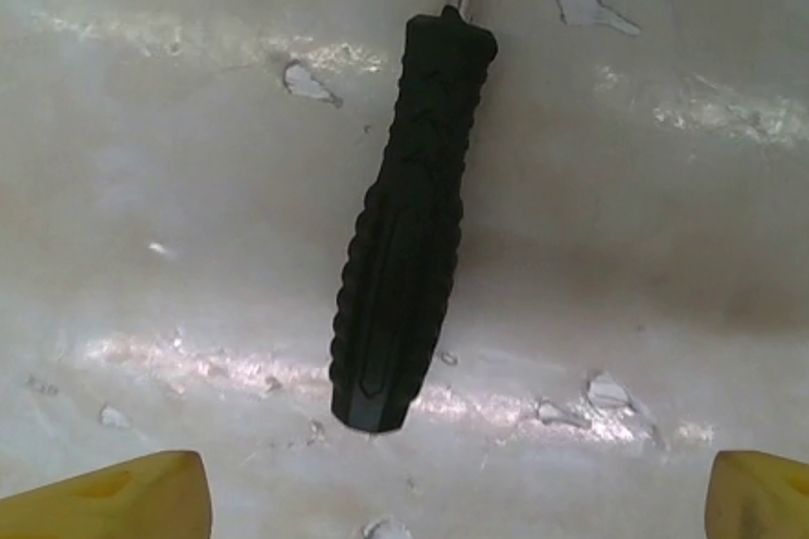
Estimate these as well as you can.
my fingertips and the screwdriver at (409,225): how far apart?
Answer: About 1.8 in straight-line.
